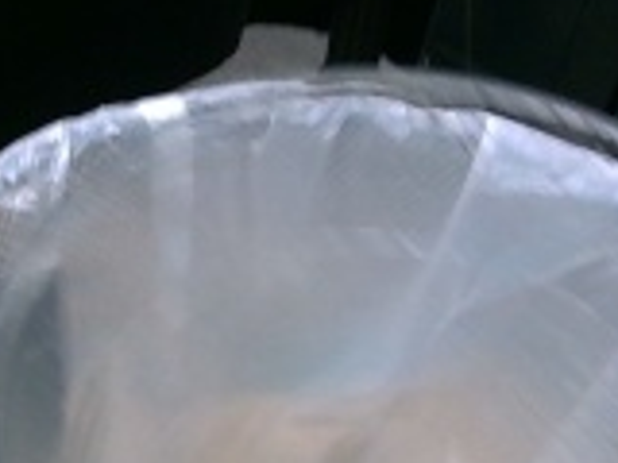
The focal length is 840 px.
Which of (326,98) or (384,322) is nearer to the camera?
(326,98)

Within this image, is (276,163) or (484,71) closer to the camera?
(276,163)

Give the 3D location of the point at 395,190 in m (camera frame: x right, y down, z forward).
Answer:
(0.026, -0.012, 0.252)

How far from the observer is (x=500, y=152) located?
24.2 cm

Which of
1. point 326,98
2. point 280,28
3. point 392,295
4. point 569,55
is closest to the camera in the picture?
point 326,98

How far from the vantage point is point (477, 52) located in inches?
66.13

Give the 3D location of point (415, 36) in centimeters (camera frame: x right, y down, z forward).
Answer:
(21.2, -39.0, 170.9)

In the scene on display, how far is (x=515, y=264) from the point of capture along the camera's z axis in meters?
0.246

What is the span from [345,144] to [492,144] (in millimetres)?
42

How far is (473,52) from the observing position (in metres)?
1.680

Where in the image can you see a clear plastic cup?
(430, 437)

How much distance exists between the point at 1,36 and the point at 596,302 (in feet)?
4.291

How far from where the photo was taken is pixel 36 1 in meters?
1.358

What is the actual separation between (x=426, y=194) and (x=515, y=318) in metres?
0.045

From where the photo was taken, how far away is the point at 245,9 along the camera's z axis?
67.38 inches

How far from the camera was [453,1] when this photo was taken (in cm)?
161.7

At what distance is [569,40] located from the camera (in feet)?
5.252

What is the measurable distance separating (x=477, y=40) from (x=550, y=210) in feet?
4.895
